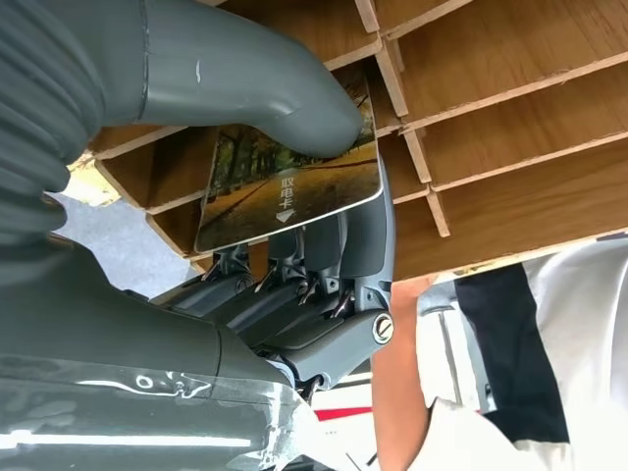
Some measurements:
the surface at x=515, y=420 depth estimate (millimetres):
533
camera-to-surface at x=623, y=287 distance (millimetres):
578
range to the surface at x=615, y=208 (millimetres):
147
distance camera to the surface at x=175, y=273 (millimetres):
2353
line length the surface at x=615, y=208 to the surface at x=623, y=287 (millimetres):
558
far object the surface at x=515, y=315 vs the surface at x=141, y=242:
surface at x=141, y=242
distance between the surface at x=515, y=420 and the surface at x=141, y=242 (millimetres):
1858
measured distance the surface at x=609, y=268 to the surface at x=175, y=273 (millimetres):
2129
